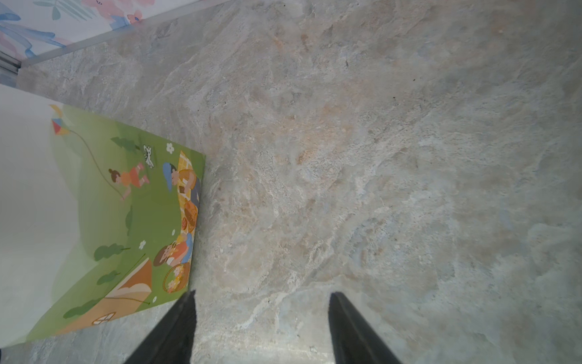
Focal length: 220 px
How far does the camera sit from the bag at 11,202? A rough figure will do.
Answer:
The bag at 11,202 sits about 11cm away.
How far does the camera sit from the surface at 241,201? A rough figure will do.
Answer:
The surface at 241,201 sits about 34cm away.
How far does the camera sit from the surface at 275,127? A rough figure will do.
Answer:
The surface at 275,127 sits about 34cm away.
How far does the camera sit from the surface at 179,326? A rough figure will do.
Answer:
The surface at 179,326 sits about 7cm away.
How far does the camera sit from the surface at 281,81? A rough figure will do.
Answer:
The surface at 281,81 sits about 35cm away.
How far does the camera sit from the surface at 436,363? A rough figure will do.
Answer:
The surface at 436,363 sits about 28cm away.
